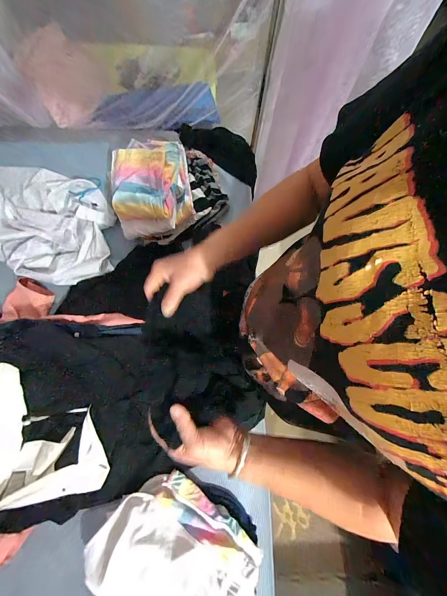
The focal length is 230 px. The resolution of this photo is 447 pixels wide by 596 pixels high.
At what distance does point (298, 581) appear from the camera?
3.104 feet

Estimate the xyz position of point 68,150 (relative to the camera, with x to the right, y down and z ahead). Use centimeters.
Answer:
(-51.6, -49.1, 76.3)

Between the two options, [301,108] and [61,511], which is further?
[61,511]

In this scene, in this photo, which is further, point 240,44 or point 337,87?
point 240,44

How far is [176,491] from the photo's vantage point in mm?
528

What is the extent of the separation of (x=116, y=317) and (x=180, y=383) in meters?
0.251

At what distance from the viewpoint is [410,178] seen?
140mm

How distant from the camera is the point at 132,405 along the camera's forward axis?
0.582 metres

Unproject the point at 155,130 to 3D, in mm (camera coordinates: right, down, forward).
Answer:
(-255, -630, 865)

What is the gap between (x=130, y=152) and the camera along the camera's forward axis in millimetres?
660

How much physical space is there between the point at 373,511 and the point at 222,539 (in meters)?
0.400

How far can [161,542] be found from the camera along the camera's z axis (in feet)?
1.586

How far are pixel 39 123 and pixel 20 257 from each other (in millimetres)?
577

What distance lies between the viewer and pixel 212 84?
0.900 m

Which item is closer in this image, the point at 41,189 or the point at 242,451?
the point at 242,451

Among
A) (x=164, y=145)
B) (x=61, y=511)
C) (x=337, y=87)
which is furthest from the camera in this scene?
(x=164, y=145)

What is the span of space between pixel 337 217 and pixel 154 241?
0.627m

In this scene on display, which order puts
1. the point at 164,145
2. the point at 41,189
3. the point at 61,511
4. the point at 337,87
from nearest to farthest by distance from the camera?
1. the point at 337,87
2. the point at 61,511
3. the point at 164,145
4. the point at 41,189

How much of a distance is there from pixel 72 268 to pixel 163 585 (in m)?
0.760

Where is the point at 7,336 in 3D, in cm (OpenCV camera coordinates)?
(-54.0, 9.6, 57.2)

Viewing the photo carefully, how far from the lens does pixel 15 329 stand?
1.900ft

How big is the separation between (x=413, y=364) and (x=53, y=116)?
4.038 feet

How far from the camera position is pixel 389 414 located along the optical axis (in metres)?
0.137
